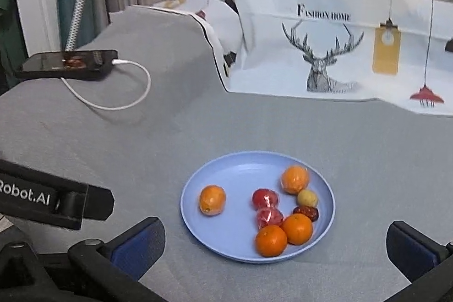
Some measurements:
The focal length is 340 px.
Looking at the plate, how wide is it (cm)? ~19.4 cm
